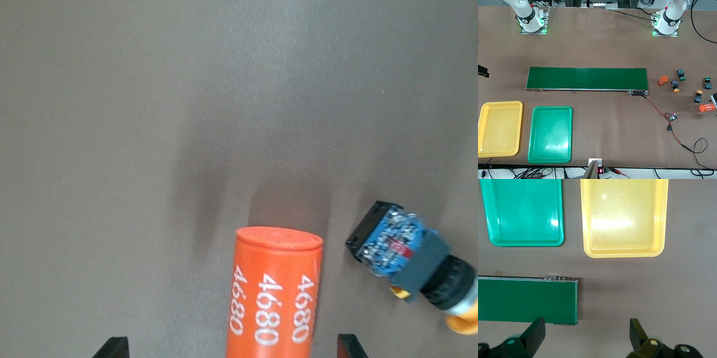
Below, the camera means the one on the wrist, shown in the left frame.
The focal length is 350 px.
Lining my fingers up with the orange-capped button at pixel 428,271 takes a sideways move of 98 millimeters right.
The approach-axis offset between the TCP and the orange-capped button at pixel 428,271 is 18 millimeters.
